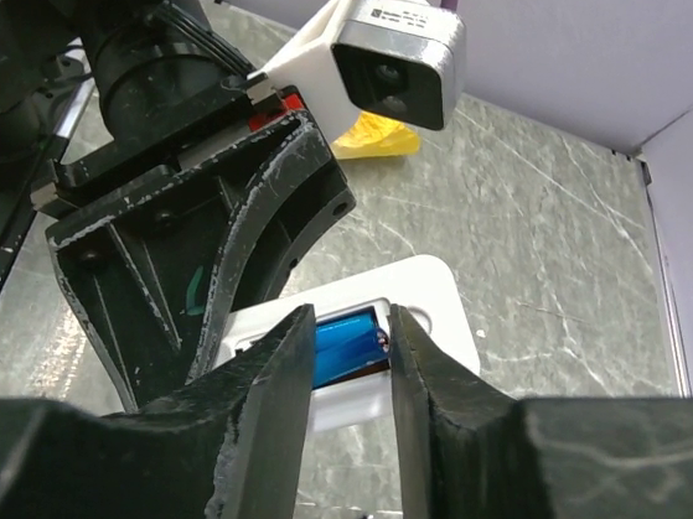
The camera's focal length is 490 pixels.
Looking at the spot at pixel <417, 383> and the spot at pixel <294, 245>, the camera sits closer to the spot at pixel <417, 383>.
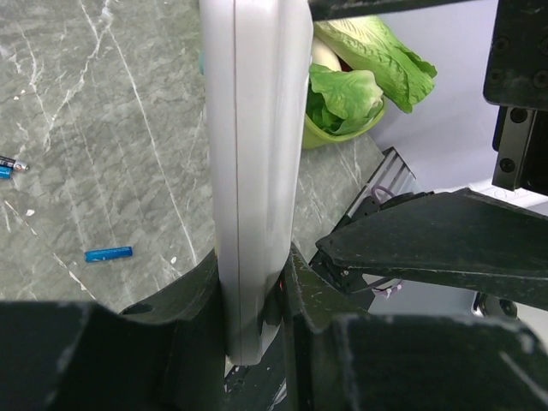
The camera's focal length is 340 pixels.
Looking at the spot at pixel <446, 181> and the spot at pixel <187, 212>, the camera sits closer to the spot at pixel <187, 212>.
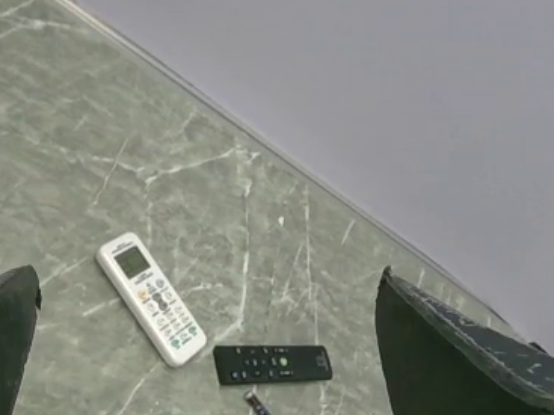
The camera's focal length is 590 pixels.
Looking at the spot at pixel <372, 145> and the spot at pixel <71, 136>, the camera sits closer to the spot at pixel <71, 136>.
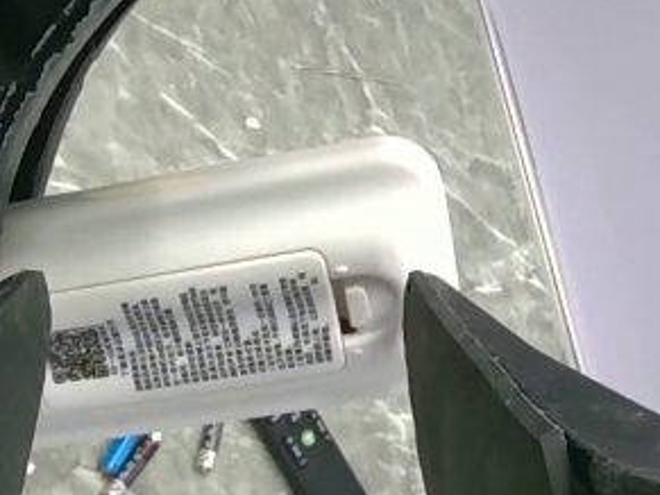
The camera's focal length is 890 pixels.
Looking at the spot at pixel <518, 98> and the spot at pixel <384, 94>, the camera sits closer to the spot at pixel <384, 94>.
